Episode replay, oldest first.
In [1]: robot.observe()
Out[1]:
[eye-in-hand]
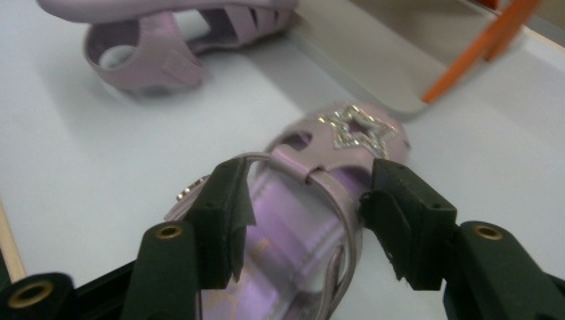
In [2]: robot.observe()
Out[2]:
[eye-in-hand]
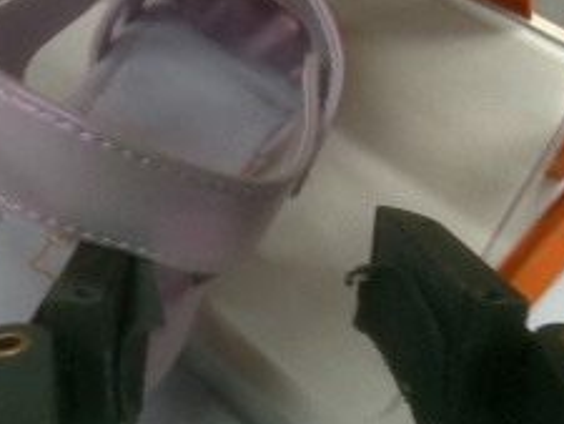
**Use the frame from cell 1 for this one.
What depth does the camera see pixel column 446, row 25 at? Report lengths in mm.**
309

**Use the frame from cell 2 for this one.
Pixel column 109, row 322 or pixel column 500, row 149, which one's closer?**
pixel column 109, row 322

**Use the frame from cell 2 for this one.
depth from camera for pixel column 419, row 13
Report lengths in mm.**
270

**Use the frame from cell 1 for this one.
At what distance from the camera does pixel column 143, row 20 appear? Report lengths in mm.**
165

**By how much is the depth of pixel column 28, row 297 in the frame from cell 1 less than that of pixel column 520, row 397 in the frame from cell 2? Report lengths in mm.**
23

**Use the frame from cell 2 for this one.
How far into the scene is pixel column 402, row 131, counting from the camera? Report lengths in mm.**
207

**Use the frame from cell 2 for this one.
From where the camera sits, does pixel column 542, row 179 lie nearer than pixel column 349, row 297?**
No

